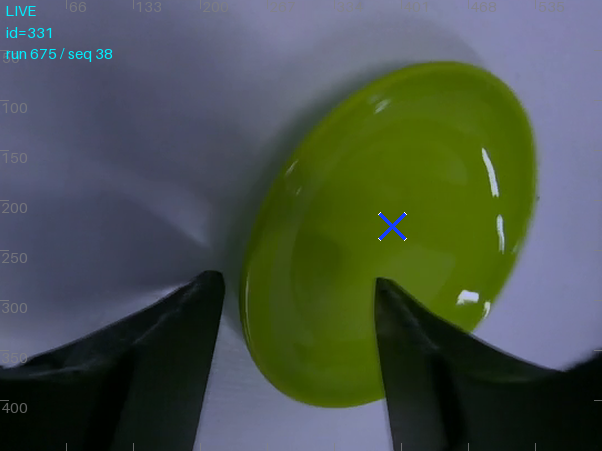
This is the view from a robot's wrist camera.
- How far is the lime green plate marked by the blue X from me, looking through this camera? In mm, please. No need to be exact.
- 181 millimetres.
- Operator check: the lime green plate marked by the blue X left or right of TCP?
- Right.
